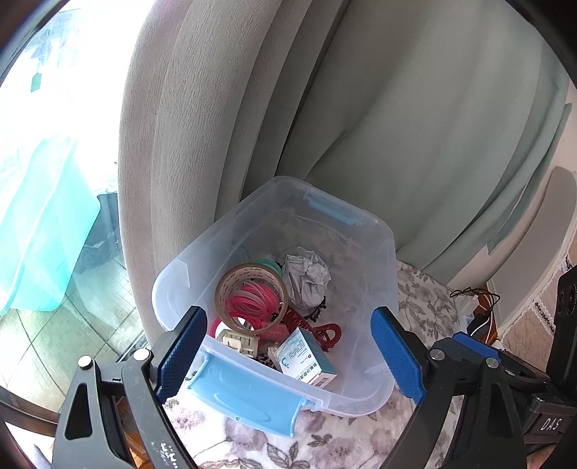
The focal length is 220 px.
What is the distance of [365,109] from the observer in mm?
380

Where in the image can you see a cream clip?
(240, 343)

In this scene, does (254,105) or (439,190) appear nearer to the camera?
(254,105)

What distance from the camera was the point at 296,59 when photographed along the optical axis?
25.5 cm

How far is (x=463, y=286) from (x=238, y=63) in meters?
0.83

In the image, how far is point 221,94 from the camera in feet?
0.50

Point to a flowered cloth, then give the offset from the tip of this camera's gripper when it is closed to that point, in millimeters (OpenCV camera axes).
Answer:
[426, 303], offset (418, 133, 423)

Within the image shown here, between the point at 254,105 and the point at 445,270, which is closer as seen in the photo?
the point at 254,105

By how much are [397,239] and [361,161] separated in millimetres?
245

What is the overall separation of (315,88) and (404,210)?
35.3 centimetres

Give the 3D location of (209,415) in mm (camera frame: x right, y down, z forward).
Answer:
(-123, 266, 261)

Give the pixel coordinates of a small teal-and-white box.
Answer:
(307, 361)

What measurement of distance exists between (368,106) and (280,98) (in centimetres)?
20.1

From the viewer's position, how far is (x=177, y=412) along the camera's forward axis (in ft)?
0.81

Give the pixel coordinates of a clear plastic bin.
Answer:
[364,249]

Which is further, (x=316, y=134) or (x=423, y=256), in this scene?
(x=423, y=256)

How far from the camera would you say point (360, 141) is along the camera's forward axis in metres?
0.42

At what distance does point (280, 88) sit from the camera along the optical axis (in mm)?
290

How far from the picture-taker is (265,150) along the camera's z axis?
1.218ft

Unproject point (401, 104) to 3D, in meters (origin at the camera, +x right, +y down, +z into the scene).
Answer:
(0.231, -0.288, 0.329)

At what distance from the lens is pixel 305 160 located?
48.4 cm
